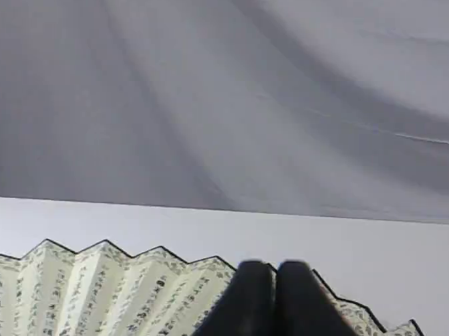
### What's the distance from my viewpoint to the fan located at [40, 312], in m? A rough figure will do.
The camera is 0.52 m from the fan located at [40, 312].

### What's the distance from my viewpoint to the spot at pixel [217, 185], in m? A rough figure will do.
The camera is 1.52 m from the spot at pixel [217, 185].

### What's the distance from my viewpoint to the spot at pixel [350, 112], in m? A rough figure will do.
The camera is 1.46 m from the spot at pixel [350, 112].

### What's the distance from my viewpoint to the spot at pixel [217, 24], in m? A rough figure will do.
The camera is 1.42 m from the spot at pixel [217, 24].

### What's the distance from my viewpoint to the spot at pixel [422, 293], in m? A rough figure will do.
The camera is 0.55 m from the spot at pixel [422, 293].

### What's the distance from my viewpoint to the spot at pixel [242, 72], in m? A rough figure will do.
The camera is 1.45 m from the spot at pixel [242, 72].

